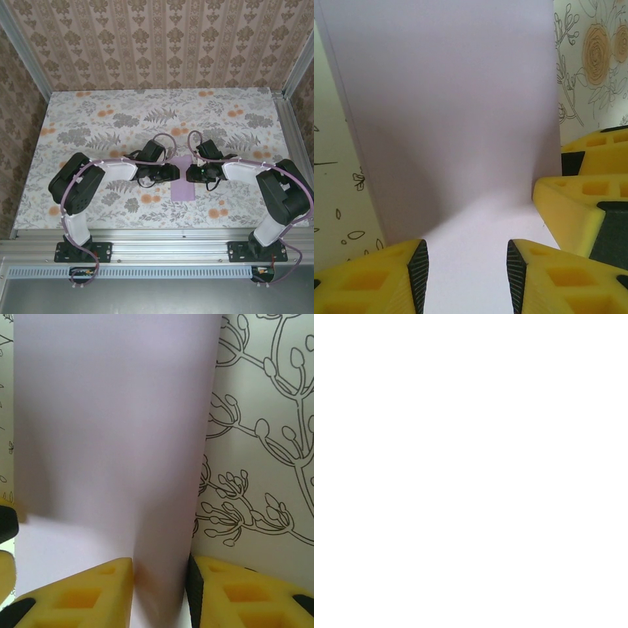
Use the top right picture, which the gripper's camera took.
Wrist camera up/down from the gripper axis toward the flat paper at <447, 118>: Up.
end effector approach distance the flat paper at <447, 118>: 3 cm.
